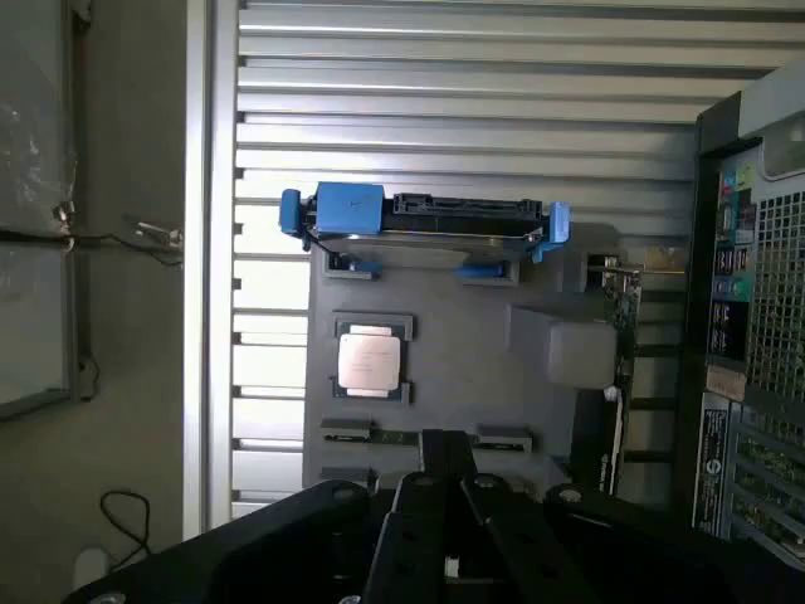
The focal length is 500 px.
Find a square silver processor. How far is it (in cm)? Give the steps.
Pixel: (367, 357)
Endpoints: (339, 363), (401, 366)
Size in the image = √((401 - 339)² + (366 - 363)²) = 62 px
Real size ≈ 4.2 cm
Depth = focal length × real size / size in the image = 500 × 4.2 / 62 = 33.9 cm
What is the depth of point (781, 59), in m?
0.346
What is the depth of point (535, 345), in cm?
25.7
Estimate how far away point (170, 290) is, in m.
1.217
